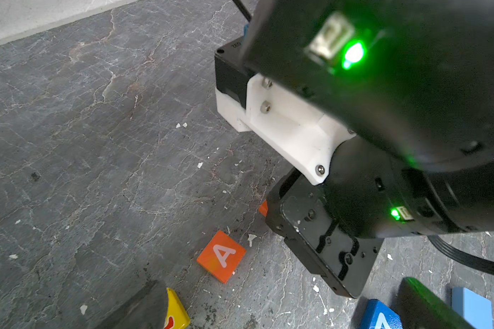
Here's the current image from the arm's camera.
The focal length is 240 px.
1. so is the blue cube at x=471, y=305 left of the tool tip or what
No.
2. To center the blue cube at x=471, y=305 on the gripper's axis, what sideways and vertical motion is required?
Right 0.175 metres and down 0.122 metres.
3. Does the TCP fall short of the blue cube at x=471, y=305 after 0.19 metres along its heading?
No.
